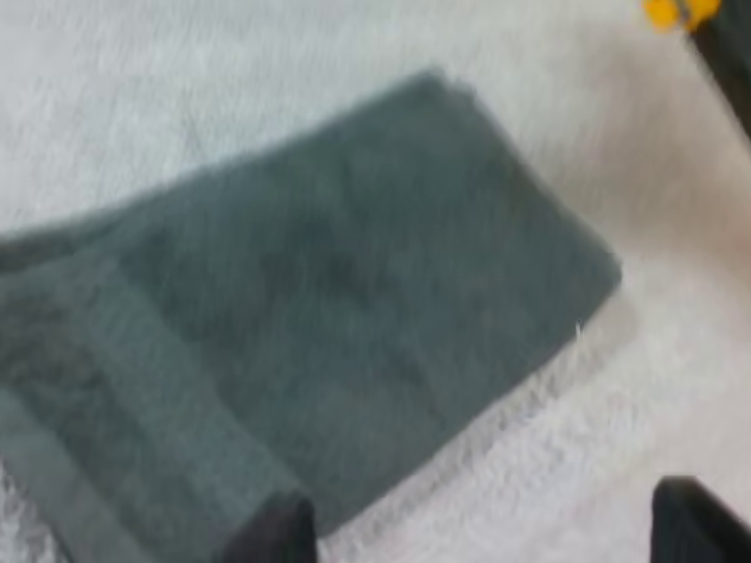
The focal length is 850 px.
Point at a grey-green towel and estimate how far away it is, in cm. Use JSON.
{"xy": [288, 321], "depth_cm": 30.8}
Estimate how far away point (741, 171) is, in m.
0.56
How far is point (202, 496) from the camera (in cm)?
26.6
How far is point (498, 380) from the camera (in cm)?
35.5
